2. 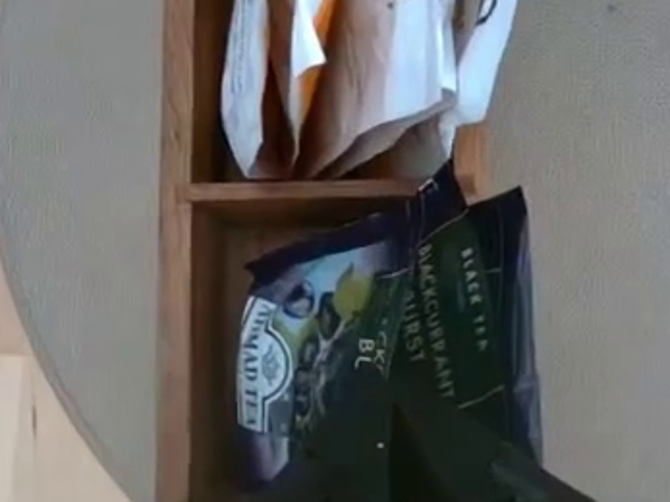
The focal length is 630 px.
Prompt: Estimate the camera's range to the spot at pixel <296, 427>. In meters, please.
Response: 0.14 m

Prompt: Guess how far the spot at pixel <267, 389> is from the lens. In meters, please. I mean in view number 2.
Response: 0.14 m

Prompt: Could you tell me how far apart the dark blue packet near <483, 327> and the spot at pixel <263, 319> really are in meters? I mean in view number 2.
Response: 0.05 m

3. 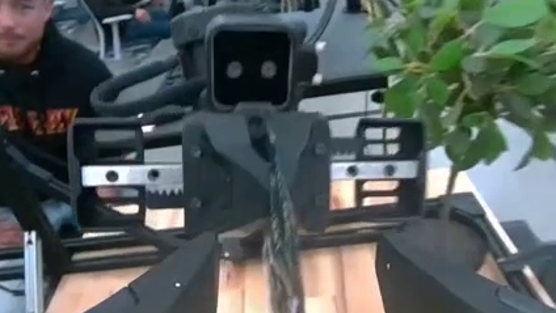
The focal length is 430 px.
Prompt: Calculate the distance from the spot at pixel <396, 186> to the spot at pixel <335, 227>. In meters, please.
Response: 0.52 m

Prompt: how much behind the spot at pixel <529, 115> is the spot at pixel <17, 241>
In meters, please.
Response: 0.39 m

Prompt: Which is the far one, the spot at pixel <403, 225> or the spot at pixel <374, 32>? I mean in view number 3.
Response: the spot at pixel <403, 225>

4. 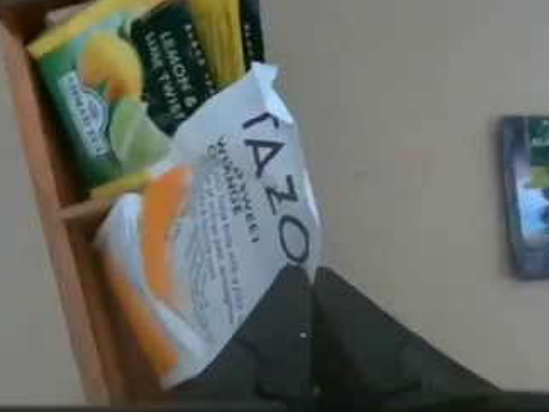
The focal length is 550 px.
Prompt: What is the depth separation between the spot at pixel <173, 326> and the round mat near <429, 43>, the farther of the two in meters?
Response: 0.13 m

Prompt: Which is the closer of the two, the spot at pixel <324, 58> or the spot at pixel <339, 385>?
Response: the spot at pixel <339, 385>

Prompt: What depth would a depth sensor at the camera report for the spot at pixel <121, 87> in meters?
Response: 0.19 m

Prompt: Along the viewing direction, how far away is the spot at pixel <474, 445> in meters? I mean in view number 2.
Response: 0.07 m

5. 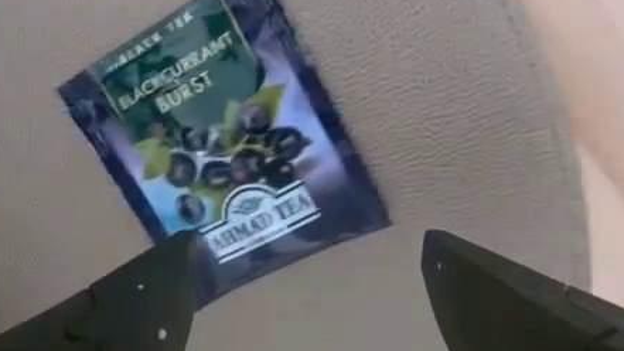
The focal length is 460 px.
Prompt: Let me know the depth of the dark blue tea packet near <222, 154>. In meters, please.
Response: 0.13 m

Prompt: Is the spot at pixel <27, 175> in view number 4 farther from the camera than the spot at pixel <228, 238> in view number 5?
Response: yes

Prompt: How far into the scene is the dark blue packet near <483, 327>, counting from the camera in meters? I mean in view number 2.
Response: 0.12 m

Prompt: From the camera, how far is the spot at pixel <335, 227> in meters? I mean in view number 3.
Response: 0.75 m

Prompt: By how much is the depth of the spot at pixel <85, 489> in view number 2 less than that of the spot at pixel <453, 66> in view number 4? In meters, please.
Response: 0.08 m

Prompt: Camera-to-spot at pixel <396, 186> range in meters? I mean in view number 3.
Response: 0.24 m

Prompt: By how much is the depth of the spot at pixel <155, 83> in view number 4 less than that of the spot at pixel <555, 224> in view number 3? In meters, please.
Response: 1.64 m

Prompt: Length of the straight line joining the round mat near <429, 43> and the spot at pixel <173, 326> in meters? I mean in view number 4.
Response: 0.20 m

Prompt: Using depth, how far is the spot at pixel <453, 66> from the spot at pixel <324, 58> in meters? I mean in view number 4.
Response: 0.06 m

